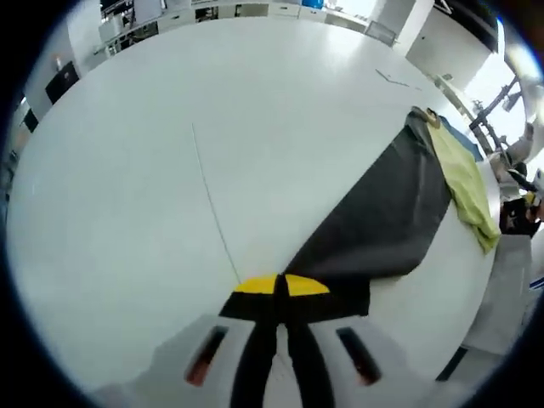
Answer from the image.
Say whether the white table at 170,170 sits closer to the lens than point 194,102 does.
yes
Which is nearer in depth, point 233,309 or point 212,298?
point 233,309
Tell me the distance from the camera to point 408,127. Use meters.
0.223m
Which of point 233,244 and point 296,181 is the camera farther from?
point 296,181
how far away is the white table at 170,170 from point 194,102
Use meters.
0.100m
